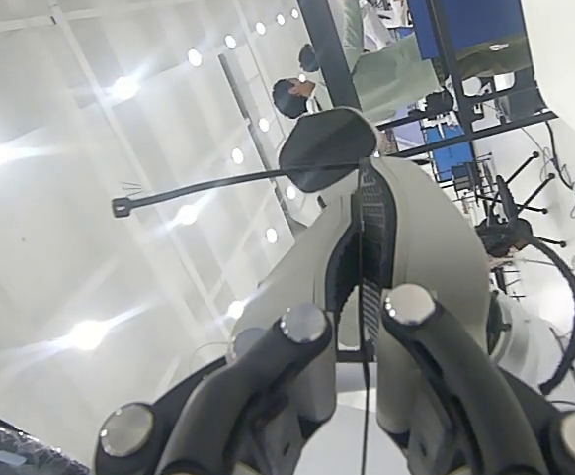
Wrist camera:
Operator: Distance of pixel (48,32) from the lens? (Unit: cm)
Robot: 418.1 cm
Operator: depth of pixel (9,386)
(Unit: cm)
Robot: 356.1 cm
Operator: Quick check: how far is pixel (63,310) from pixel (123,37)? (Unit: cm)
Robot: 286.0 cm
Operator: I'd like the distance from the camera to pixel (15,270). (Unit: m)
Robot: 3.680 m
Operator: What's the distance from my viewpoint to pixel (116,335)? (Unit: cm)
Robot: 433.0 cm
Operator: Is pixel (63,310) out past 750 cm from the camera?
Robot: no
